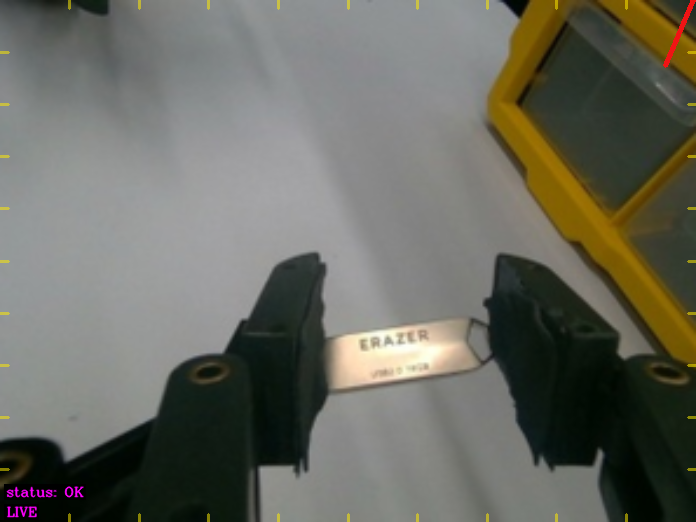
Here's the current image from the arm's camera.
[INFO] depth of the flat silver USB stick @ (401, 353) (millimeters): 85
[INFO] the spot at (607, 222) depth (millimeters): 276
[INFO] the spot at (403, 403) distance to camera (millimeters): 198
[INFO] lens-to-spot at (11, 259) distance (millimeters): 192
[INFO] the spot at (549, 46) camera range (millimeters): 303
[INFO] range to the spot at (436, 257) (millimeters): 256
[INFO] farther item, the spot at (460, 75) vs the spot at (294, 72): spot at (460, 75)
